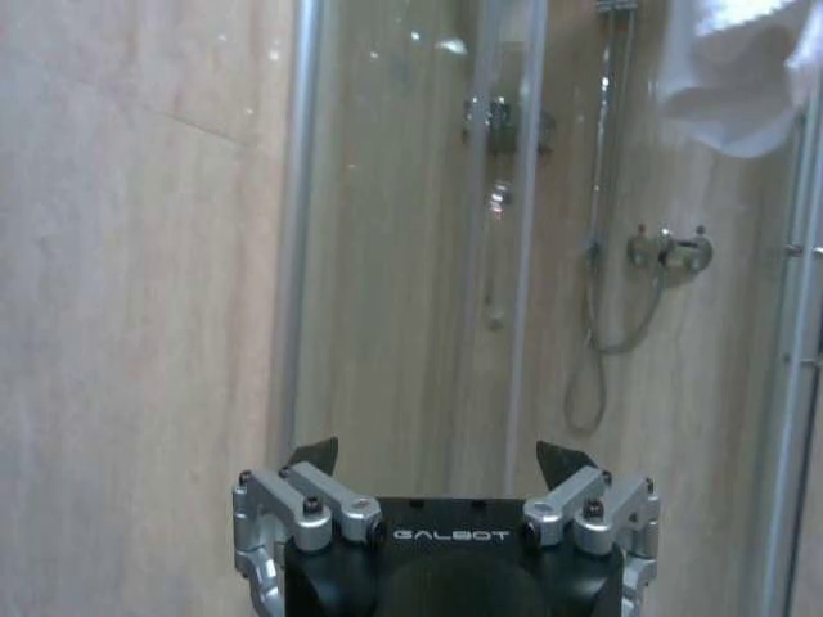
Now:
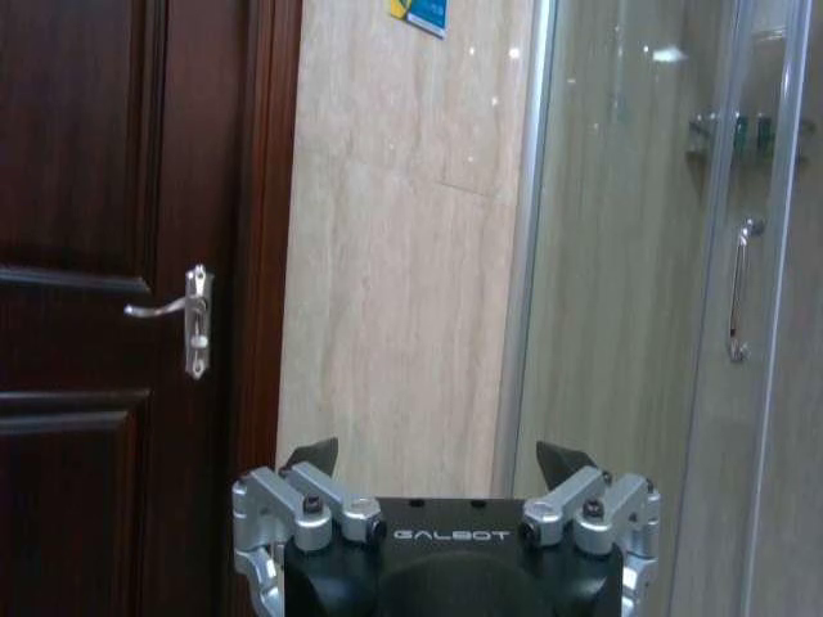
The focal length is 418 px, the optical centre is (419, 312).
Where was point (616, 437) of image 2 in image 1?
[388, 417]
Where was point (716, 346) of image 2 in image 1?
[479, 312]
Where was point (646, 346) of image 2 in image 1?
[414, 317]
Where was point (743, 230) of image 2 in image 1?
[496, 197]
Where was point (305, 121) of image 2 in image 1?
out of view
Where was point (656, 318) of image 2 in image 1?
[423, 287]
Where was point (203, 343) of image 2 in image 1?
out of view
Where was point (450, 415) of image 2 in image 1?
[202, 415]
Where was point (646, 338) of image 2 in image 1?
[414, 309]
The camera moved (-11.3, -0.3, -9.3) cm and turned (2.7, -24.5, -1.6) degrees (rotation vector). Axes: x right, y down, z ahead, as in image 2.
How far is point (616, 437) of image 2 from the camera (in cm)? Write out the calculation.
Match in image 1: (388, 417)
Lens distortion: small, but non-square pixels can throw off triangulation
Depth ≈ 71.9 cm
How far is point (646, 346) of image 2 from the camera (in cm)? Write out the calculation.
Match in image 1: (414, 317)
Lens distortion: small
Corrected for the turn = (414, 317) rotated by (-2.7, 24.5, 1.6) degrees = (603, 341)
Disparity in x = 603 − 646 = -43 px
Pixels from centre = 603 − 419 = 184 px
Depth = (focal length × move right − pixels from centre × move ahead) ÷ disparity = (418 × (-11.3) − 184 × (-9.3)) ÷ (-43) = (-4723.4 − (-1711.2)) ÷ (-43) = -3012.2 ÷ (-43) = 70.1 cm
